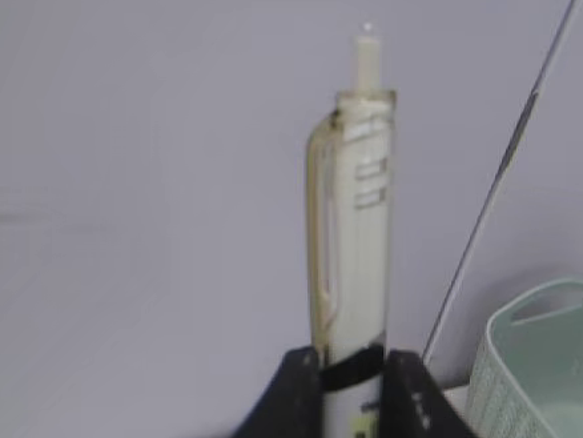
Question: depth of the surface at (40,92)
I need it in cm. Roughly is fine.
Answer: 24 cm

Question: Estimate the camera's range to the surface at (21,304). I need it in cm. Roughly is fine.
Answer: 29 cm

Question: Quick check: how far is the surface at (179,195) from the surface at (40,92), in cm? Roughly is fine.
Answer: 7 cm

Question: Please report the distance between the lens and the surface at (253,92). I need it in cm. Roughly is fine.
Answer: 27 cm

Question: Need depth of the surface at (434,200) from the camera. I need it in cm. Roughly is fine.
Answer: 34 cm

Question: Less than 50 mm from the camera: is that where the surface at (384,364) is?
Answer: no

